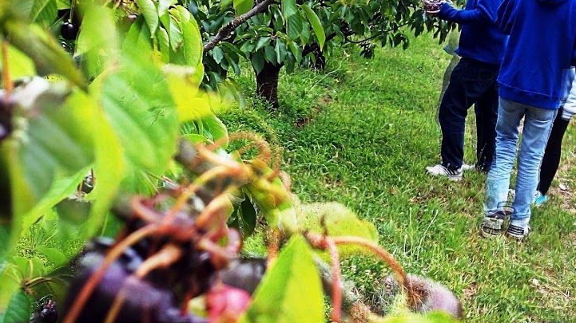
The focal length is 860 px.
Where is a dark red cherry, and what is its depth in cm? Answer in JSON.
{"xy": [103, 301], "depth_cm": 19.2}
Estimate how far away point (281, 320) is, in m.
0.170
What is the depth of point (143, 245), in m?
0.202
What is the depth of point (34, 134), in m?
0.176
